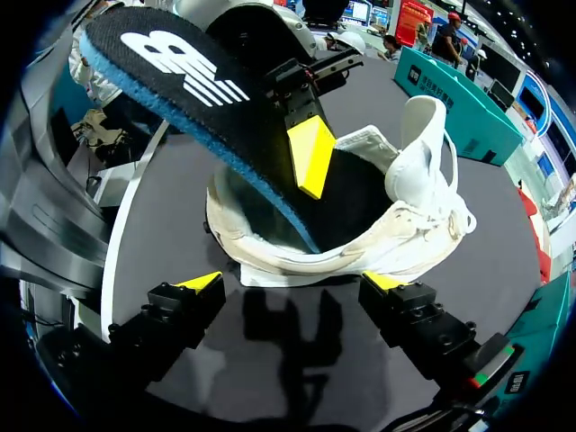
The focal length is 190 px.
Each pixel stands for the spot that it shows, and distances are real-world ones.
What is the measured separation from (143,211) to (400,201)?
31.2 cm

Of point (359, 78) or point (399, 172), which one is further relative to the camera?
point (359, 78)

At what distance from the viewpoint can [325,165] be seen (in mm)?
96

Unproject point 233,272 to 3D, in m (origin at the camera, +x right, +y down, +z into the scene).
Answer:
(-0.060, 0.069, 0.189)

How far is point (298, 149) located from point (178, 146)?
296 millimetres

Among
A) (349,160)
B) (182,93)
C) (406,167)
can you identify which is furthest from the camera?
(349,160)

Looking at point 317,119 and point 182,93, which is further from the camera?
point 317,119

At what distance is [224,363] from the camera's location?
0.454 ft

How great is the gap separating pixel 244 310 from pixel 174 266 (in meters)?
0.099

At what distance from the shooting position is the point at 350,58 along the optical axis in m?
0.102

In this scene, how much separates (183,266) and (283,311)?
124mm

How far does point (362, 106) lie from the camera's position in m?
0.347

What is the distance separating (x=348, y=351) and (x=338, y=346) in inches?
0.50

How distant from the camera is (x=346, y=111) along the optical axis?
0.334 meters

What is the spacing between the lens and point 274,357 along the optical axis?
0.475ft

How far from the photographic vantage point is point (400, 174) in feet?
0.278

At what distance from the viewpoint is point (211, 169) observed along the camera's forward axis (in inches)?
10.18

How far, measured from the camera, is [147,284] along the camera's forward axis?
0.573ft

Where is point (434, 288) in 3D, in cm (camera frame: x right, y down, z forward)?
(17.9, 10.0, 17.1)

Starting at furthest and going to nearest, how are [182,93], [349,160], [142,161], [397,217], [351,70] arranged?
[351,70] → [142,161] → [349,160] → [397,217] → [182,93]

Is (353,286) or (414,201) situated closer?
(414,201)

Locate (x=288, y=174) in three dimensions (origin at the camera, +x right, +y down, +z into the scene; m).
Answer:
(-0.001, -0.016, 0.091)
